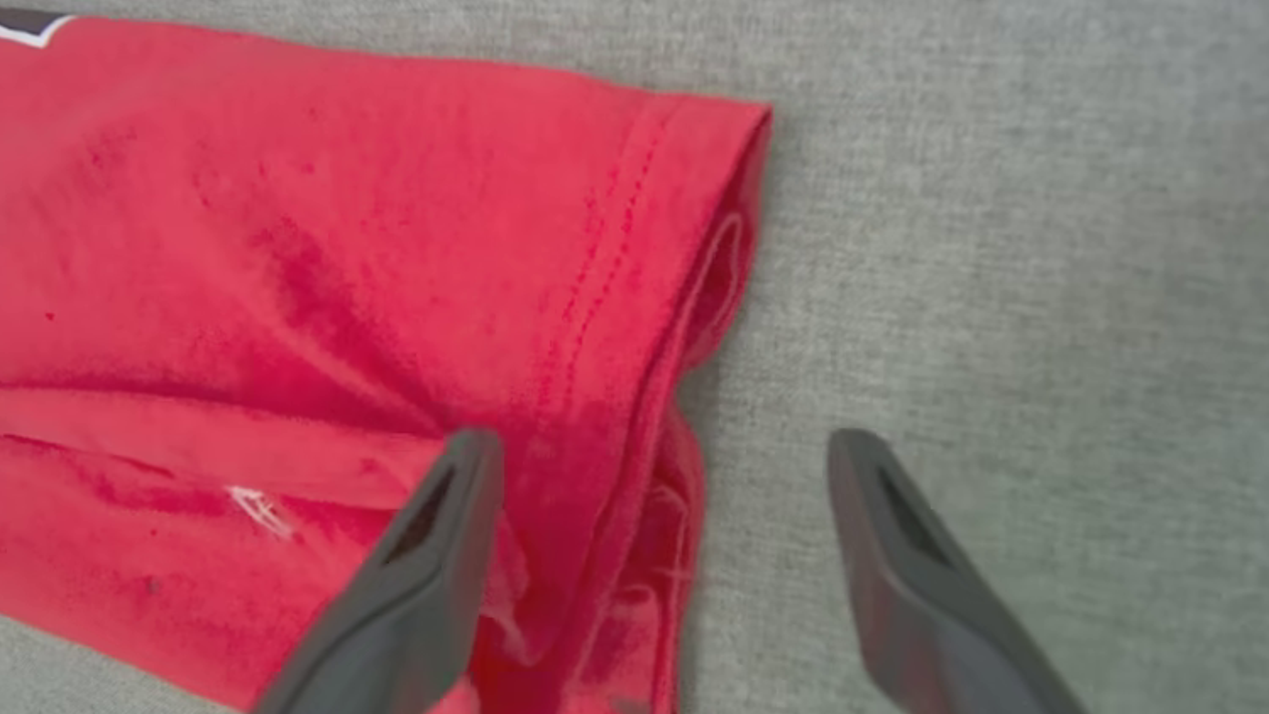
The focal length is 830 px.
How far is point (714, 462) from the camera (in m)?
0.142
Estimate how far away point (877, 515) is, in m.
0.090
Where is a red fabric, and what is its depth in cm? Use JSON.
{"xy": [76, 273], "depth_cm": 17.7}
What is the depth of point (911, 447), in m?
0.131
